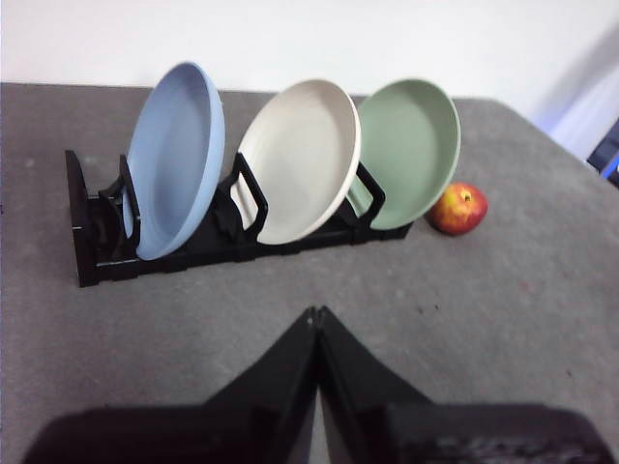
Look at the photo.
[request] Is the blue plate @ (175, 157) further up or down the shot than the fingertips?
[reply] The blue plate @ (175, 157) is further up in the shot.
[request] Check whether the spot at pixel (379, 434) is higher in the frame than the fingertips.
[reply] No.
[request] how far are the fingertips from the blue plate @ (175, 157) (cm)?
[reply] Around 39.6 cm, I'd say.
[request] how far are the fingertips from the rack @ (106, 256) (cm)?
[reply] Around 37.9 cm, I'd say.
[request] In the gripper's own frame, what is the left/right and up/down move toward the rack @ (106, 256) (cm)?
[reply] Shift 21.0 cm left and 10.5 cm down.
